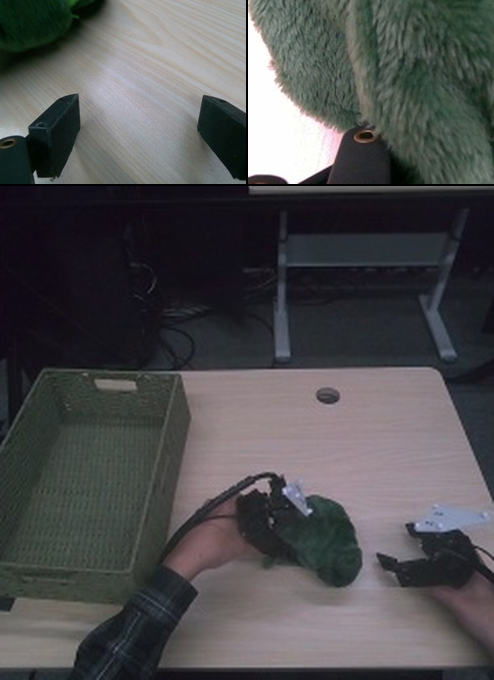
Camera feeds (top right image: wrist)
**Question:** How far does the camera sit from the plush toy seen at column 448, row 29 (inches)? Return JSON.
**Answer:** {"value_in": 2.5}

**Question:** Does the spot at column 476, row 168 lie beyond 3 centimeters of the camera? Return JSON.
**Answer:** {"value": true}

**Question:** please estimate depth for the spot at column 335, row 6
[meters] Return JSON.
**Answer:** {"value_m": 0.080}

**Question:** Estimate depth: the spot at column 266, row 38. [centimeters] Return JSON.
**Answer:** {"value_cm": 9.5}

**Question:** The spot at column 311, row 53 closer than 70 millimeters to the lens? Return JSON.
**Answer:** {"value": false}

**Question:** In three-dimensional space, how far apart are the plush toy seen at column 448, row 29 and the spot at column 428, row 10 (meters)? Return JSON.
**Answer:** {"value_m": 0.006}

